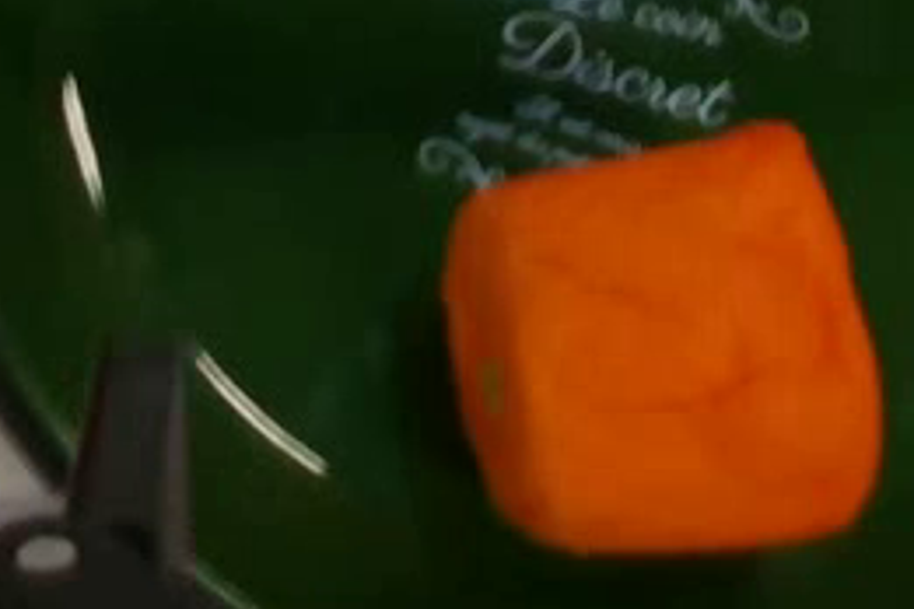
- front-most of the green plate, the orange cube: the orange cube
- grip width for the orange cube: 0.059 meters
